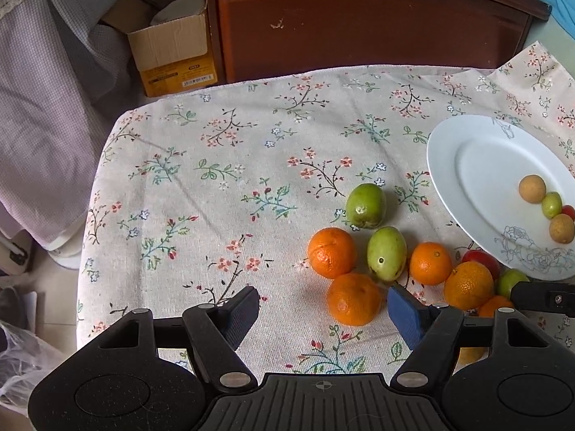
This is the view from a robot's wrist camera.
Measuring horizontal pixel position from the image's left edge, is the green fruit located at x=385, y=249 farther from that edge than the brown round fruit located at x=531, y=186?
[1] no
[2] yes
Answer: [1] no
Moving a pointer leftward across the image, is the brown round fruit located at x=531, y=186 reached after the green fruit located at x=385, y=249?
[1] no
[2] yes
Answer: [1] no
